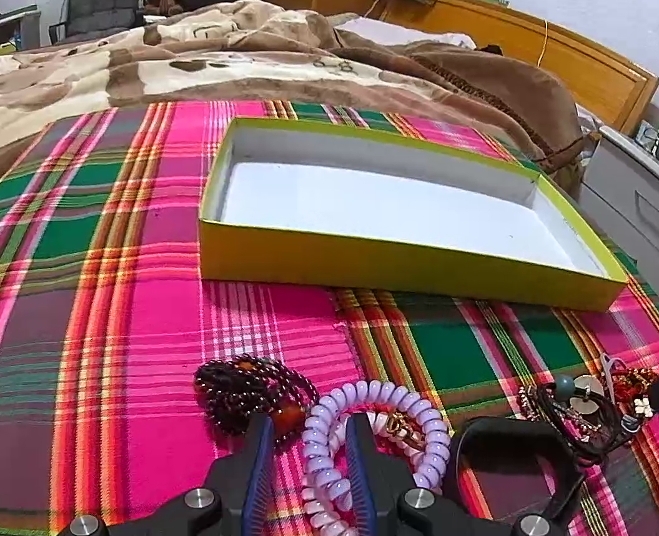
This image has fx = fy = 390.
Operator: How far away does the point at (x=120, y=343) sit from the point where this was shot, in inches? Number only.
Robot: 5.7
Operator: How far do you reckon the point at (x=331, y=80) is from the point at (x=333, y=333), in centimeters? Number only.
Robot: 72.2
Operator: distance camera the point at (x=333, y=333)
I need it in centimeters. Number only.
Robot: 17.1
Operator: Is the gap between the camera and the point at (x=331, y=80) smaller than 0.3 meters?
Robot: No
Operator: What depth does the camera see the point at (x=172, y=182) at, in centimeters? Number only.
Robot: 24.8
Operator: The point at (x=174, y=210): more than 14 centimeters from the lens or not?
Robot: Yes
